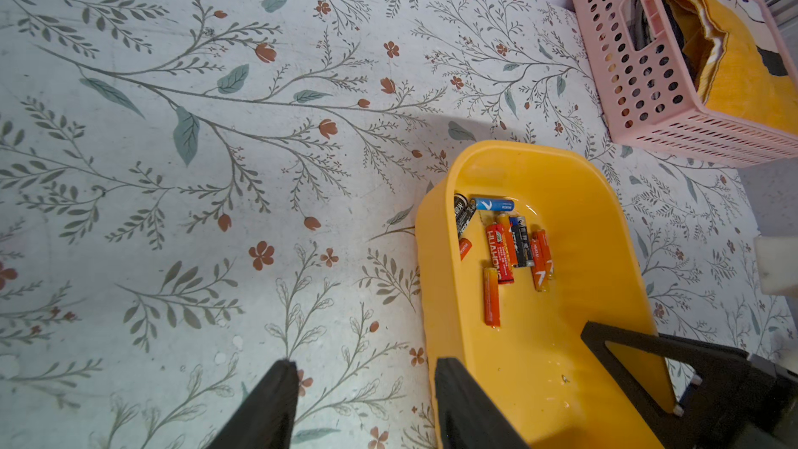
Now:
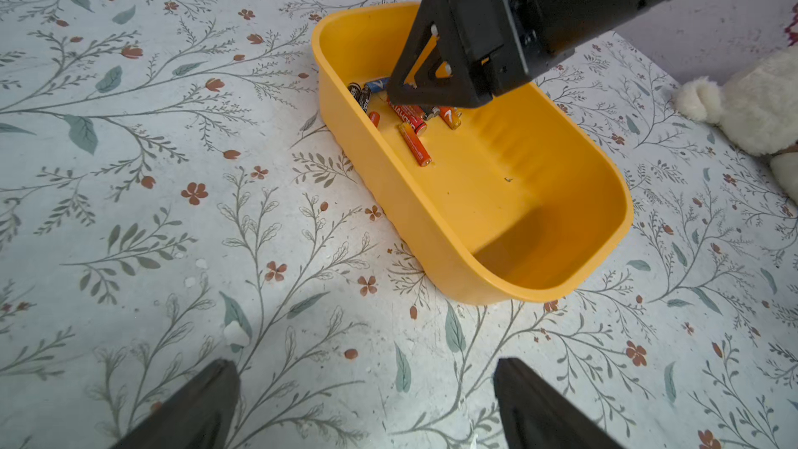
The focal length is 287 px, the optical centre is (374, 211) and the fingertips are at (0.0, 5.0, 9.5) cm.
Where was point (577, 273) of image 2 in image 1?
out of view
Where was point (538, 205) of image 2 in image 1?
[581, 425]
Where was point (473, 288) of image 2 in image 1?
out of view
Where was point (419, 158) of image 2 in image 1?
[487, 316]
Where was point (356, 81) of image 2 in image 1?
[465, 188]
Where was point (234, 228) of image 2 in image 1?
[282, 314]
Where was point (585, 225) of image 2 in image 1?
out of view
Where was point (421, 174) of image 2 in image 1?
[481, 335]
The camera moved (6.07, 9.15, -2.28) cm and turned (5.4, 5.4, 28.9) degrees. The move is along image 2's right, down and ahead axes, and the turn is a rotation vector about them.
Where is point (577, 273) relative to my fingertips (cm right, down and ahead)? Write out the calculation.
In image 1: out of view, so can't triangulate
Depth by eye ~ 15.8 cm
Right of the camera ~ 11.3 cm
Down from the camera ~ 3.2 cm
Offset = (right, down, depth) - fingertips = (11.3, 3.2, 15.8) - (0.0, 5.0, 9.5) = (11.3, -1.8, 6.3) cm
Is that point where the fingertips would close? no
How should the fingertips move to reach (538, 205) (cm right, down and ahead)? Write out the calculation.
In image 1: (581, 425)
Lens distortion: small, but non-square pixels can throw off triangulation
Depth by eye ~ 25.3 cm
Right of the camera = (x - centre x) * depth / focal length = (538 - 374) * 25.3 / 287 = 14.5 cm
Down from the camera = (y - centre y) * depth / focal length = (205 - 211) * 25.3 / 287 = -0.5 cm
Offset = (right, down, depth) - fingertips = (14.5, -0.5, 25.3) - (0.0, 5.0, 9.5) = (14.5, -5.5, 15.8) cm
Is that point where the fingertips would close? no
